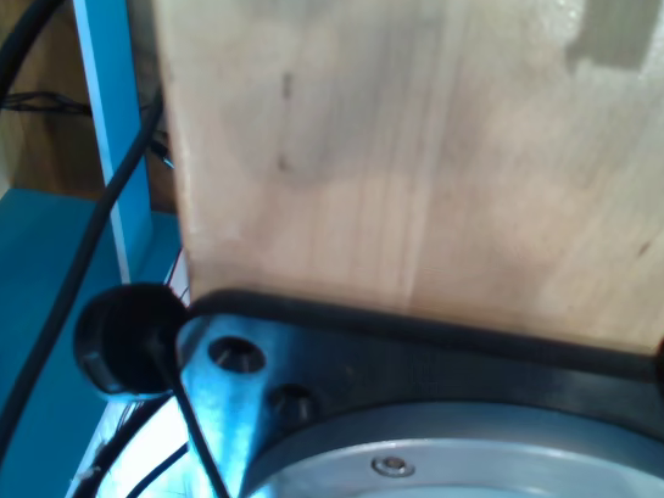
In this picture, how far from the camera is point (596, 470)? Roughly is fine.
I'd estimate 14 cm.
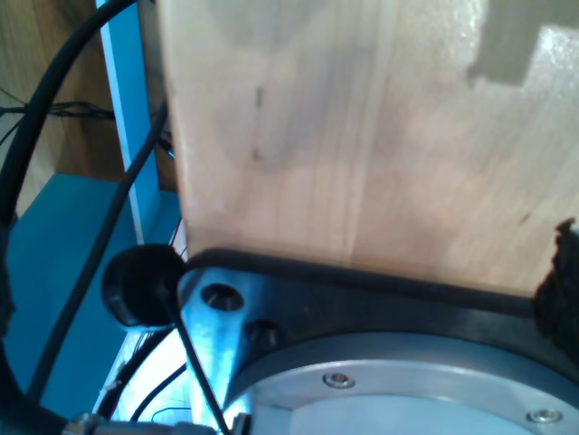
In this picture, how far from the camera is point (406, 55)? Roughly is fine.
I'd estimate 10 cm.
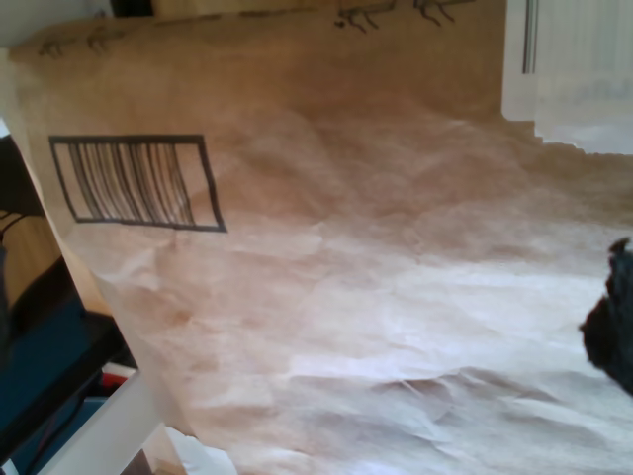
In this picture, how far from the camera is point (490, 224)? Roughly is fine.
I'd estimate 17 cm.
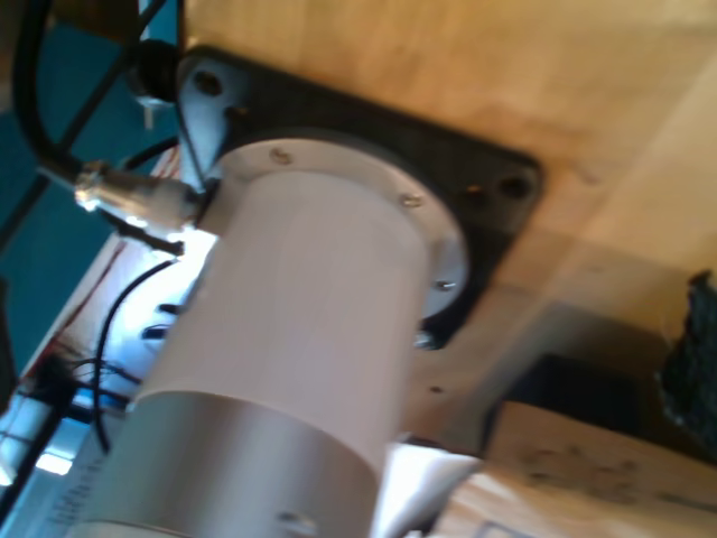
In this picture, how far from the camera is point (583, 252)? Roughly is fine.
I'd estimate 29 cm.
